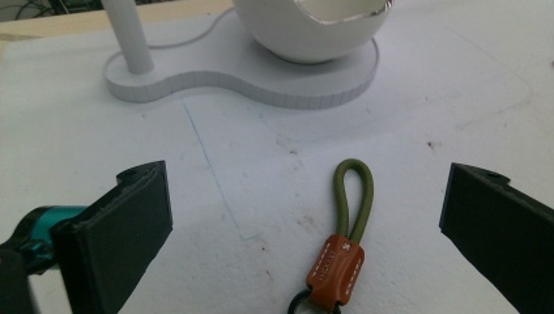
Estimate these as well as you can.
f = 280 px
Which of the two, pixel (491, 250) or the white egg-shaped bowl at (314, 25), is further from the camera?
white egg-shaped bowl at (314, 25)
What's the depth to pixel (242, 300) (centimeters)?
15
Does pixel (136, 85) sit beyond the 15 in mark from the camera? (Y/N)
N
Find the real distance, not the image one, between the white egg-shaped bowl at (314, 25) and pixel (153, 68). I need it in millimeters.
136
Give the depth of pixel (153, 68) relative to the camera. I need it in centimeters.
24
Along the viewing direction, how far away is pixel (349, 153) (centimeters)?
22
